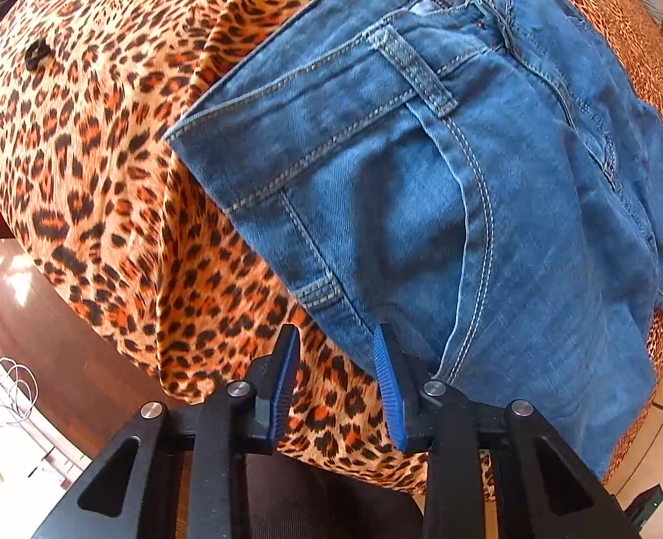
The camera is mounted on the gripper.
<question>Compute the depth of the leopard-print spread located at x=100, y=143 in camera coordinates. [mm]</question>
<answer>117 mm.</answer>
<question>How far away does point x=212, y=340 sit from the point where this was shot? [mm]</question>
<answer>139 mm.</answer>
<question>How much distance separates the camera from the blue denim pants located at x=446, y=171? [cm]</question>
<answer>12.4 cm.</answer>
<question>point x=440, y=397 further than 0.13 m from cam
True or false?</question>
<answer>False.</answer>
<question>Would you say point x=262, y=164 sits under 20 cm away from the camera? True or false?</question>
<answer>True.</answer>
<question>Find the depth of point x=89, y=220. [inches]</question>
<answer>4.8 in.</answer>
